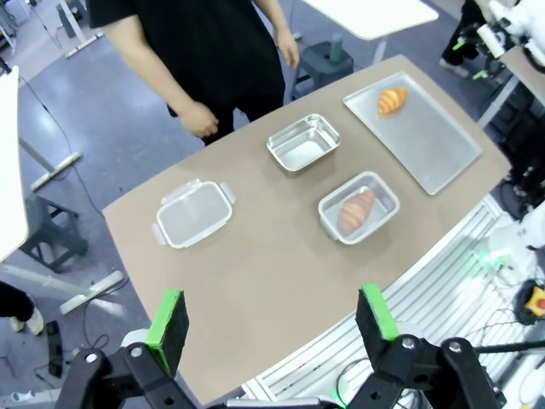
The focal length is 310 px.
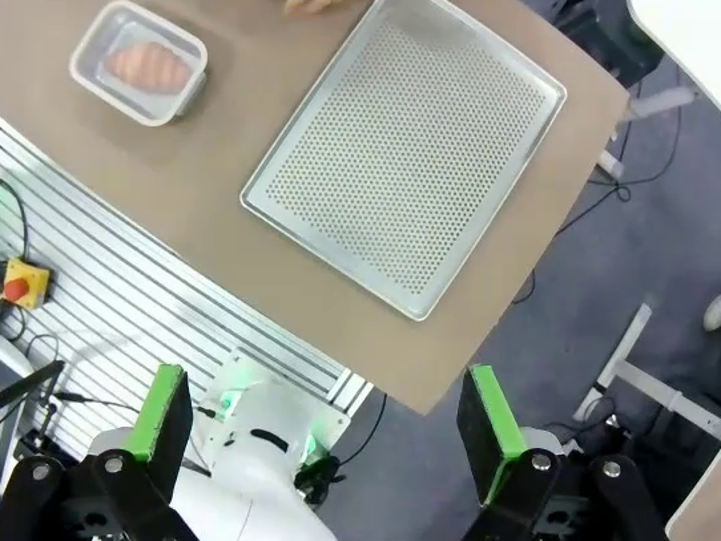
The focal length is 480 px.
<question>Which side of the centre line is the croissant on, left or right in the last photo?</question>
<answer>left</answer>
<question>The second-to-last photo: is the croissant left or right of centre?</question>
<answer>right</answer>
